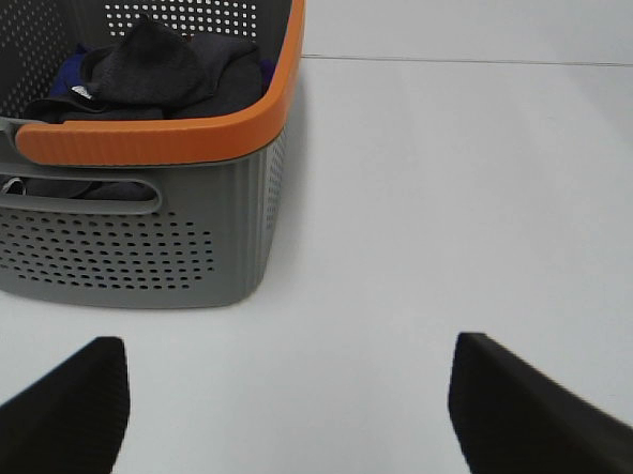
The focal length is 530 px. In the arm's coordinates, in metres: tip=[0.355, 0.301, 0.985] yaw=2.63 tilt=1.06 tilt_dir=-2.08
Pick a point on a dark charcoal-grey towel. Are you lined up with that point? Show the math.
Dark charcoal-grey towel: pixel (163, 75)
Going straight down, the gripper lands: below the picture
Offset right in the picture ≈ -0.100 m
Offset up in the picture ≈ 0.335 m
Picture right, in the arm's axes = (cos(yaw), sin(yaw)) = (cos(2.63), sin(2.63)) = (-0.872, 0.490)
Picture up, in the arm's axes = (-sin(yaw), cos(yaw)) = (-0.490, -0.872)
Move = offset right · picture right + offset up · picture up = -0.100 · (-0.872, 0.490) + 0.335 · (-0.490, -0.872) = (-0.077, -0.341) m
Goal = tip + move = (0.355, 0.301) + (-0.077, -0.341) = (0.278, -0.040) m
Distance to move = √((-0.077)² + (-0.341)²) = 0.350 m
Lined up (within 0.02 m)? 0.350 ≥ 0.02, so no
